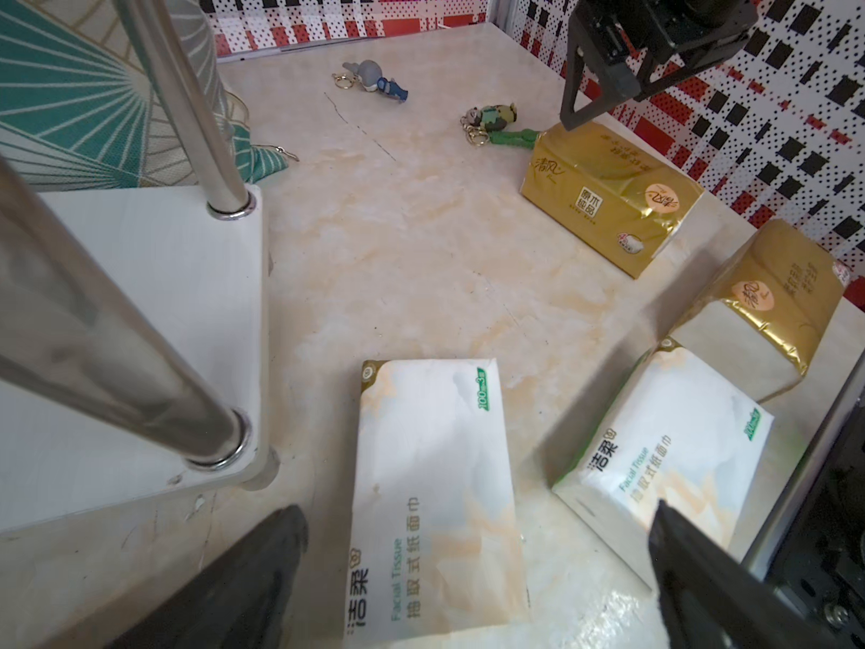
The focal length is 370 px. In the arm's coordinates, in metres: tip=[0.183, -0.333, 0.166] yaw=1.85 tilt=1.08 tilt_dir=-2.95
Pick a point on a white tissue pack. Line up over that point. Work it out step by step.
White tissue pack: at (431, 450)
Going straight down, the gripper lands at: (436, 556)
Error right in the image ≈ -0.005 m
Error up in the image ≈ 0.047 m
Image right, in the arm's axes = (cos(yaw), sin(yaw)) = (cos(1.85), sin(1.85)) = (-0.276, 0.961)
Image up, in the arm's axes = (-sin(yaw), cos(yaw)) = (-0.961, -0.276)
Move = error right × image right + error up × image up = -0.005 × (-0.276, 0.961) + 0.047 × (-0.961, -0.276) = (-0.044, -0.018) m
Goal = tip + move = (0.183, -0.333) + (-0.044, -0.018) = (0.139, -0.351) m
Length of the move = √((-0.044)² + (-0.018)²) = 0.048 m
Lined up to begin with (within 0.02 m)? 0.048 ≥ 0.02, so no
